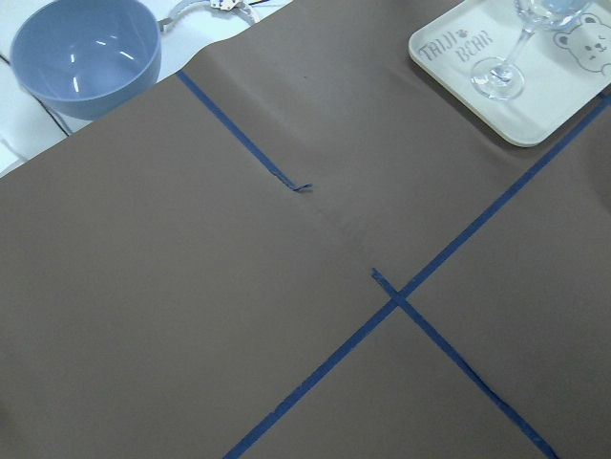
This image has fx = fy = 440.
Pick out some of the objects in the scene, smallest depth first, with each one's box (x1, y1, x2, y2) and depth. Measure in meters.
clear wine glass: [471, 0, 596, 100]; 0.574 m
white tray: [409, 0, 611, 146]; 0.590 m
blue bowl: [11, 0, 161, 120]; 0.640 m

